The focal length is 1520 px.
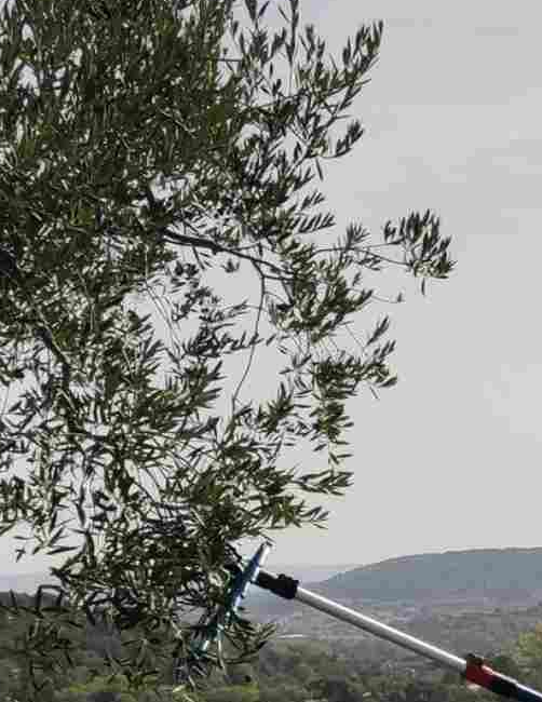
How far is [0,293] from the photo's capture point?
7205 mm

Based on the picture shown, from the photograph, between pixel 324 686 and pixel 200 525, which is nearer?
pixel 200 525

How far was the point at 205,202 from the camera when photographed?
835cm

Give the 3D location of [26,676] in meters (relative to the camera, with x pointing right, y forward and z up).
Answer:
(-1.27, 7.85, -1.69)

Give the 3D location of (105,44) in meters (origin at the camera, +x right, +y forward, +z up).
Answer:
(-0.79, 7.44, 1.46)

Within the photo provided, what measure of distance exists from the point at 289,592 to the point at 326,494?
0.79 metres

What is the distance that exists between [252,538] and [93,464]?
2.76 feet

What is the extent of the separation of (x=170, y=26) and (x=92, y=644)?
482 centimetres

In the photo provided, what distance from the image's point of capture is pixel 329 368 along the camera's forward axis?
8.39m

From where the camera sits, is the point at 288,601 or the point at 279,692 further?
the point at 279,692

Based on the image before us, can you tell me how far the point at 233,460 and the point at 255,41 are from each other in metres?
2.27

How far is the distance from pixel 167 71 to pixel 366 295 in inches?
67.3

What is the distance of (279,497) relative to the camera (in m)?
7.56

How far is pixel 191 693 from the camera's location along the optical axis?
7388 millimetres

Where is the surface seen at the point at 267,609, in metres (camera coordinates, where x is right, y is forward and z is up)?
(-0.02, 8.80, -1.51)

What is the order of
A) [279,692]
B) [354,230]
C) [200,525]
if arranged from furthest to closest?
[279,692]
[354,230]
[200,525]

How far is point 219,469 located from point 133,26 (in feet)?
7.37

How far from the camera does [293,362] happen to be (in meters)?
8.38

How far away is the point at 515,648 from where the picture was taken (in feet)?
203

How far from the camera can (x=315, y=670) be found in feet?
101

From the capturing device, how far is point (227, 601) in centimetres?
721

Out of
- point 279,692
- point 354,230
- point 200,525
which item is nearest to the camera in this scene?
point 200,525

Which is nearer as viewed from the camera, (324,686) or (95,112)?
(95,112)
